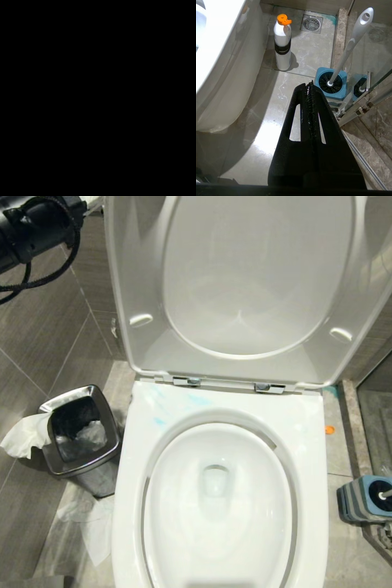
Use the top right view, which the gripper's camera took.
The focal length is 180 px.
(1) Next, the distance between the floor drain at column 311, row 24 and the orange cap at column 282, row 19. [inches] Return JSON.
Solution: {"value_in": 15.0}
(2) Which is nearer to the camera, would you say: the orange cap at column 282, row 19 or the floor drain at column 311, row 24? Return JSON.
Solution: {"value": "orange cap"}
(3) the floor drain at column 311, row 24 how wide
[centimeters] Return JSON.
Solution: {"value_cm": 9.7}
